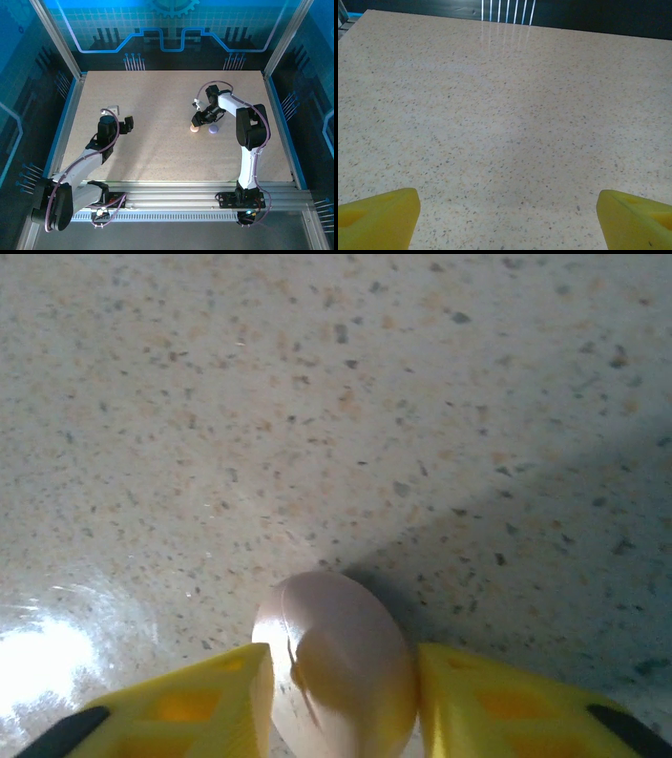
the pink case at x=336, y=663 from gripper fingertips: 9 mm.
